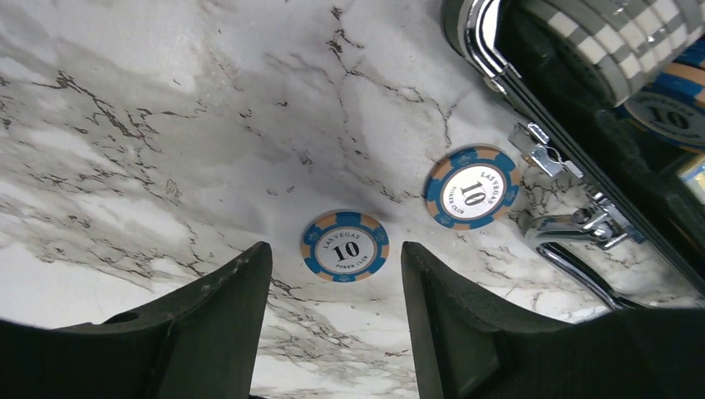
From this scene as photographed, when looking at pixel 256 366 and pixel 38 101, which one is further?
pixel 256 366

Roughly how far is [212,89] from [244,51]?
17 millimetres

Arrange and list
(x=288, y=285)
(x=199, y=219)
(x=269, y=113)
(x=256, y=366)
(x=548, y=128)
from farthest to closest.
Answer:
(x=256, y=366)
(x=288, y=285)
(x=199, y=219)
(x=269, y=113)
(x=548, y=128)

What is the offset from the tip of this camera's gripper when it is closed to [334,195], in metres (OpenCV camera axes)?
(-0.002, -0.022, 0.002)

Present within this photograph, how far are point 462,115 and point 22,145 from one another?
16.1 centimetres

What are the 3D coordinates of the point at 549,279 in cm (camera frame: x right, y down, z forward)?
(10.3, 4.1, 19.1)

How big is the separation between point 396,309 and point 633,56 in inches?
5.97

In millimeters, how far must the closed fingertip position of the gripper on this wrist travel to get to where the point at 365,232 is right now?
19

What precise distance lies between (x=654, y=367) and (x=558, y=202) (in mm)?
145

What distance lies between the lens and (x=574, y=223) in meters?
0.135

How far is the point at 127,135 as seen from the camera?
13.0cm

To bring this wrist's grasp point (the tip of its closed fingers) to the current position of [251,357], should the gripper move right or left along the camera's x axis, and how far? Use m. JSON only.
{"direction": "left", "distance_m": 0.026}

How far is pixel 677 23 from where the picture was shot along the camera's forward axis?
77mm

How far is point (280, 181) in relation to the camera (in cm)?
14.5

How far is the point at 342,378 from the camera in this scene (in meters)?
0.228

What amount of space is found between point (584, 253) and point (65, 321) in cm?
26.6

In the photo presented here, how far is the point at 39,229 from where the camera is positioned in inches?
5.86

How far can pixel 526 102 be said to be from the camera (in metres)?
0.097

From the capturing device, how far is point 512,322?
0.215 ft

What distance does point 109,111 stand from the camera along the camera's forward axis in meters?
0.124

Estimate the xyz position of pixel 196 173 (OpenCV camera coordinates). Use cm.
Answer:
(-6.2, -1.2, 14.0)

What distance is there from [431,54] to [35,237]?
0.579 feet

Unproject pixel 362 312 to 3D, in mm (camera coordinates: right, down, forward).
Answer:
(4, 58, 194)

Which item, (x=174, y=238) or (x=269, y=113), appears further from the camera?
(x=174, y=238)

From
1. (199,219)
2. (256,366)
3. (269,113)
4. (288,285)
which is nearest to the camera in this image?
(269,113)

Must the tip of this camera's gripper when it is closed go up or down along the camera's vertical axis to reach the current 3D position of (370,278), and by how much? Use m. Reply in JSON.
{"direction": "down", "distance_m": 0.019}

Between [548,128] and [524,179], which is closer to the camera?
[548,128]
